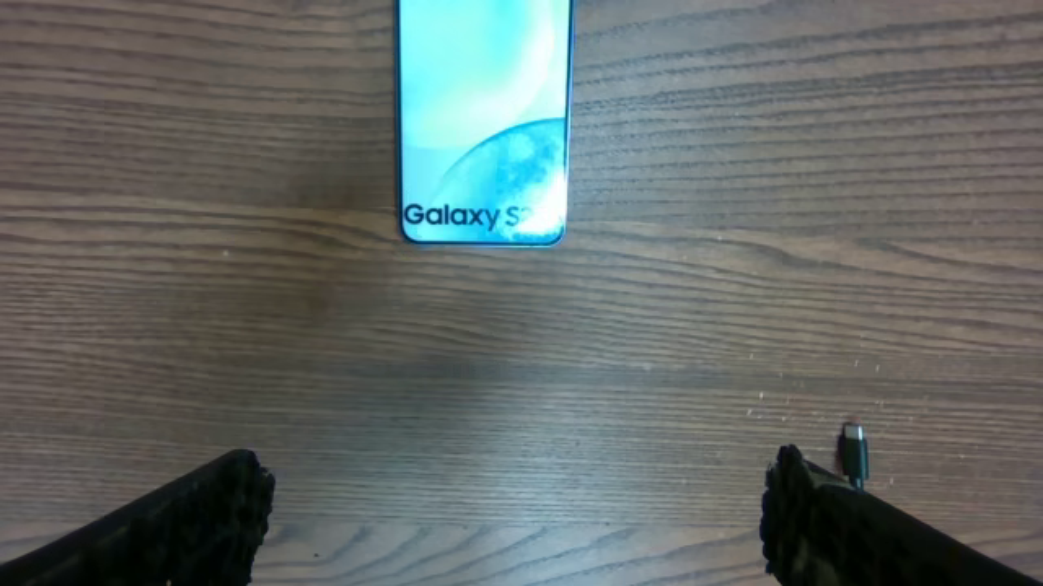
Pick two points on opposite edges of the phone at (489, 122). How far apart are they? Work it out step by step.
Actual span ≈ 7.3 cm
Edge pixels: (398, 122), (567, 122)
Apparent span = 567 − 398 = 169 px
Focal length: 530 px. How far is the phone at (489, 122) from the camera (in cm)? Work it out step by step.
Depth = focal length × actual span / apparent span = 530 × 7.3 / 169 = 22.9 cm
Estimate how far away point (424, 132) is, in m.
0.23
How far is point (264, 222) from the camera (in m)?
0.24
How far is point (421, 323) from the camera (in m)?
0.25
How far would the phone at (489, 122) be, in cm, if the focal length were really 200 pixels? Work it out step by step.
Depth = focal length × actual span / apparent span = 200 × 7.3 / 169 = 8.6 cm
